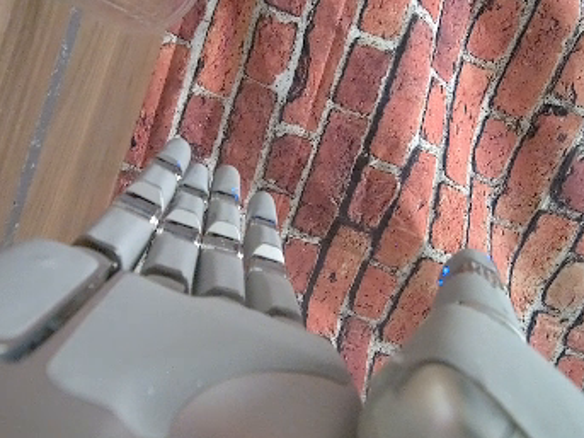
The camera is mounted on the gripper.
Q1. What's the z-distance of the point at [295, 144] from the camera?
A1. 22.6 inches

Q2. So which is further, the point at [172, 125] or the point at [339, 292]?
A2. the point at [339, 292]

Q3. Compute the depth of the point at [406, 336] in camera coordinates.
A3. 27.0 inches

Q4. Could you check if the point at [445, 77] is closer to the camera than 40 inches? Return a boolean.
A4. true

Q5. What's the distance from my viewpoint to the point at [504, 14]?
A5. 24.1 inches

